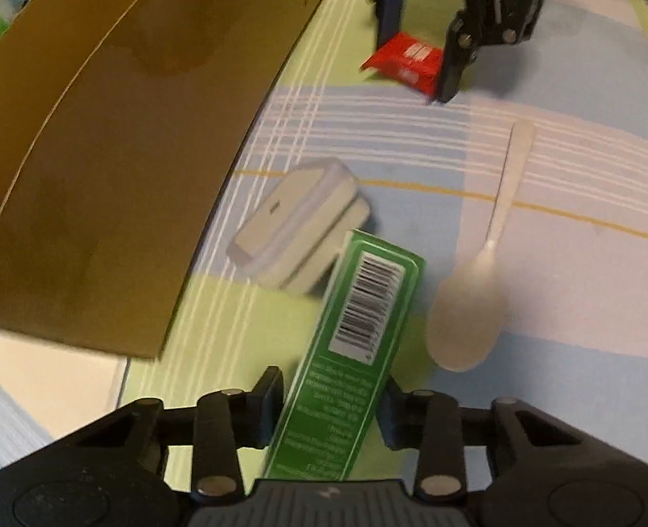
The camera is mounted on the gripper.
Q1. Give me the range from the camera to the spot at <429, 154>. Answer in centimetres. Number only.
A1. 21.0

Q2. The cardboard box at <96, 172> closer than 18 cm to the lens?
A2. yes

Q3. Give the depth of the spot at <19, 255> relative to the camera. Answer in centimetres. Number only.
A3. 10.8

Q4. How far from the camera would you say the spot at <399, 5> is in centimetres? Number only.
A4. 19.8

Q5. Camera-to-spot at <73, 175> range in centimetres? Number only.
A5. 12.4

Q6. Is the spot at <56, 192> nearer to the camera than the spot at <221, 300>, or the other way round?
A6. spot at <56, 192>

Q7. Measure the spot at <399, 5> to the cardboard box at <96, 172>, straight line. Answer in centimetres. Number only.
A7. 19.8

